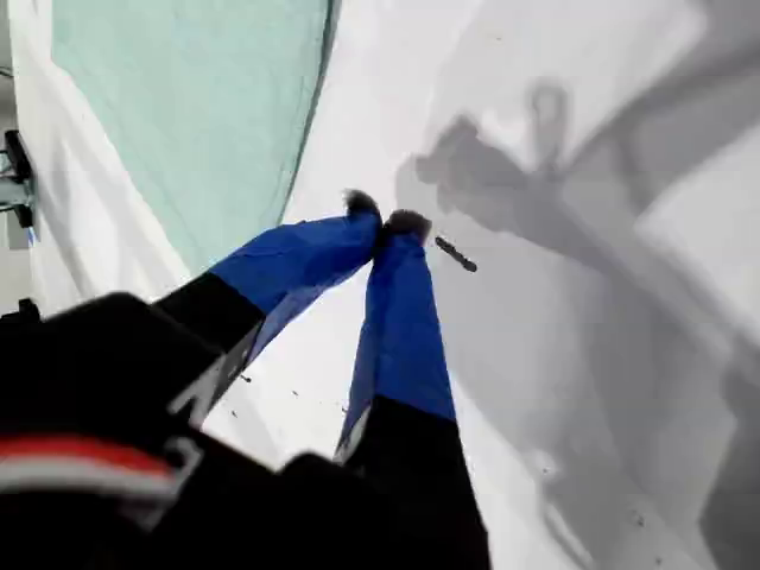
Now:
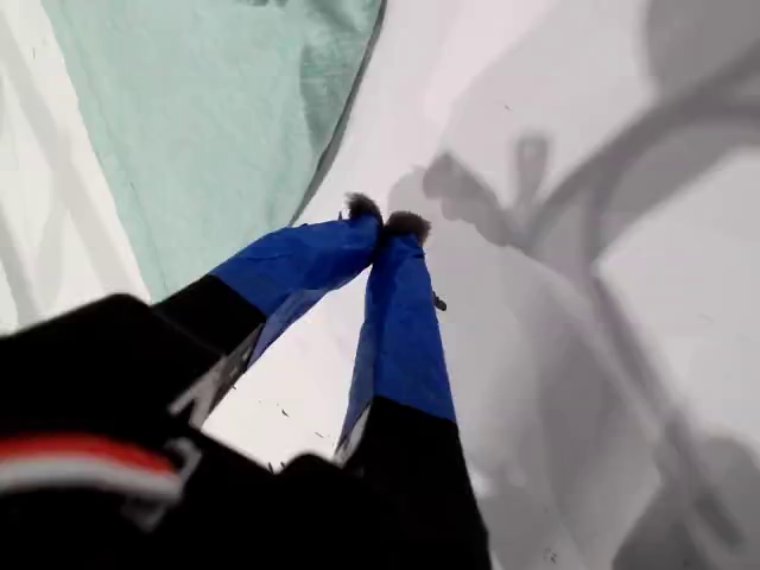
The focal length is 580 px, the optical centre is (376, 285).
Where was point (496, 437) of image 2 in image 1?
[550, 402]
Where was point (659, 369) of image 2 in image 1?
[710, 289]
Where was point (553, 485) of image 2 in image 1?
[620, 444]
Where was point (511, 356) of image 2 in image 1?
[548, 310]
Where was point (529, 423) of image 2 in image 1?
[580, 379]
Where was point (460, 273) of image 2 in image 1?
[481, 231]
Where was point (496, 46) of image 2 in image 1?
out of view
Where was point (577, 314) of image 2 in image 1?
[608, 246]
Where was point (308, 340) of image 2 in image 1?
[351, 336]
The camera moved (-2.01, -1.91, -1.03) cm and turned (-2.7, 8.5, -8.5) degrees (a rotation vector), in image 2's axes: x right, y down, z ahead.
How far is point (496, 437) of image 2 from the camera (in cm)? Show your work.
In image 1: (550, 402)
Lens distortion: small
Corrected for the turn = (550, 402) rotated by (2.7, -8.5, 8.5) degrees = (443, 388)
Shift in x = 443 - 496 = -53 px
Pixels from centre = 443 - 376 = 67 px
Depth = (focal length * move right - pixels from centre * move ahead) / shift = (580 * (-2.01) - 67 * (-1.03)) / (-53) = (-1165.8 - (-69.01)) / (-53) = -1096.79 / (-53) = 20.7 cm
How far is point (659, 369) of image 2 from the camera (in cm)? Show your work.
In image 1: (710, 289)
Lens distortion: small
Corrected for the turn = (710, 289) rotated by (2.7, -8.5, 8.5) degrees = (602, 302)
Shift in y = 302 - 369 = -67 px
Pixels from centre = 302 - 285 = 17 px
Depth = (focal length * move down - pixels from centre * move ahead) / shift = (580 * (-1.91) - 17 * (-1.03)) / (-67) = (-1107.8 - (-17.51)) / (-67) = -1090.29 / (-67) = 16.3 cm
